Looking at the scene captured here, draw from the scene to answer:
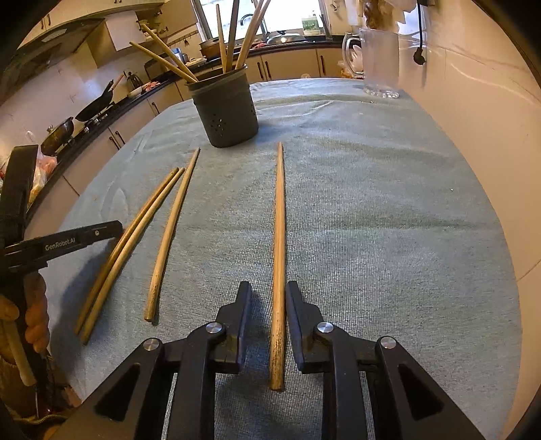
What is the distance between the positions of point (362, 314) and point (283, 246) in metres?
0.071

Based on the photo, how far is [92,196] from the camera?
301 mm

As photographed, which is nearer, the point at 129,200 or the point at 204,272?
the point at 204,272

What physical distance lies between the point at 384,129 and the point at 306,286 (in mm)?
238

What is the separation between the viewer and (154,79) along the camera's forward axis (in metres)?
1.160

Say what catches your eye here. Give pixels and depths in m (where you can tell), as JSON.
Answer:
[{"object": "clear glass jug", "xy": [379, 64]}, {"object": "single stick", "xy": [279, 257], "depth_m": 0.140}]

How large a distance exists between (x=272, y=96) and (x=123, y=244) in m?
0.379

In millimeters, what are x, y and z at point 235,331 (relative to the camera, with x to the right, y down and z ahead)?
(-12, 40, 77)

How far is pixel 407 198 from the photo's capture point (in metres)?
0.150

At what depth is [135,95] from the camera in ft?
3.483

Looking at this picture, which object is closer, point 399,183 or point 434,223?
point 434,223

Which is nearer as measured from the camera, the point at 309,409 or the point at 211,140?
the point at 309,409

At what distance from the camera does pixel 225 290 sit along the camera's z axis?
138 millimetres

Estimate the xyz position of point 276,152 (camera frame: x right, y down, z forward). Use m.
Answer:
(0.012, -0.092, 0.224)

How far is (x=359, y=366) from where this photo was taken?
0.204ft

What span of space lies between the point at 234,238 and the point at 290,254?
0.154 feet

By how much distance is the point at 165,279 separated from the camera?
15.3 centimetres

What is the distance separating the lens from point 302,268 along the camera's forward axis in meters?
0.137
